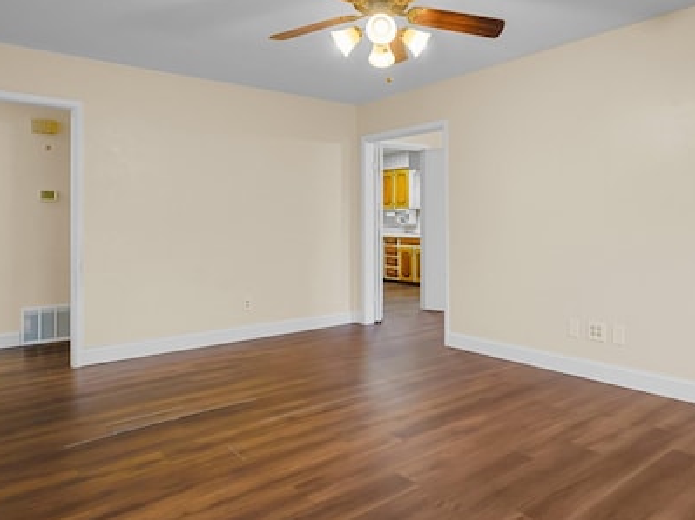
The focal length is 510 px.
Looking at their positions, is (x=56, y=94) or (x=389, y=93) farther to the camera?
(x=389, y=93)

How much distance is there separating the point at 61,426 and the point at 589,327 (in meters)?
3.40

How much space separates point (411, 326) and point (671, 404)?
2.98 metres

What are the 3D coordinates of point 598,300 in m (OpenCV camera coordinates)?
(1.83, 0.29, 3.53)

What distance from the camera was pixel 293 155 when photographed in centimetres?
550

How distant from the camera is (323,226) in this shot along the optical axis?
18.9 ft

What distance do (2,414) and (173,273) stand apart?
1.71 meters

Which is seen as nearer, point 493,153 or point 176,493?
point 176,493

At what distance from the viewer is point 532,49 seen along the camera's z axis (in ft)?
12.2

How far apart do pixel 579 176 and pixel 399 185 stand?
5.77 m

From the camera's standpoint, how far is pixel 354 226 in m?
5.91

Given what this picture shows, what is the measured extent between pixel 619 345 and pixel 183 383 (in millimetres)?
3116

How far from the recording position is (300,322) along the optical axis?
18.5ft

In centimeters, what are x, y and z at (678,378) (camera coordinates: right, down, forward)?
(215, 77, 310)

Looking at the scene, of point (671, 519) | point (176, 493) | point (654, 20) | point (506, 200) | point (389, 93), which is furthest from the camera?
point (389, 93)

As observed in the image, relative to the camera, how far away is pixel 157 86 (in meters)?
4.73

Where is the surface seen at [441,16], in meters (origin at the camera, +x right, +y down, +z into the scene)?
(0.46, -1.20, 2.39)

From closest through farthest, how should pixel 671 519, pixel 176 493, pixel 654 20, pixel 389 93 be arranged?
pixel 671 519 → pixel 176 493 → pixel 654 20 → pixel 389 93

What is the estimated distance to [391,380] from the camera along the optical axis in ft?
12.5

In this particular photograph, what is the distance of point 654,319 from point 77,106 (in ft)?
15.2

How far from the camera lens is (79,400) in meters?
3.68

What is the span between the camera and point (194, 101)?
193 inches

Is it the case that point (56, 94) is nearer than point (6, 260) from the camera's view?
Yes
